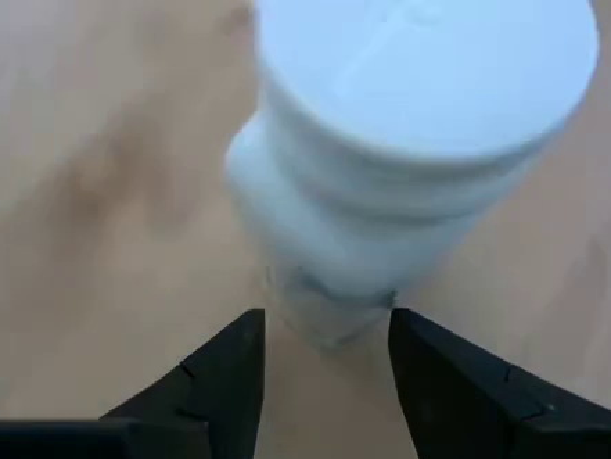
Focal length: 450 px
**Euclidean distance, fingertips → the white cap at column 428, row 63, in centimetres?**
6.9

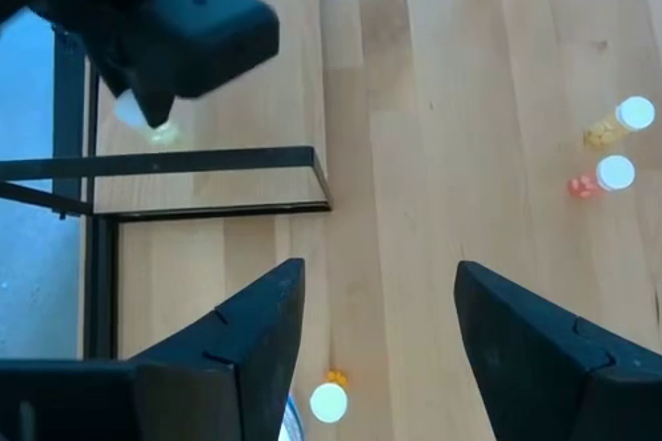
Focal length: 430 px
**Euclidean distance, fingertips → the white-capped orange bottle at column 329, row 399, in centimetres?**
24.9

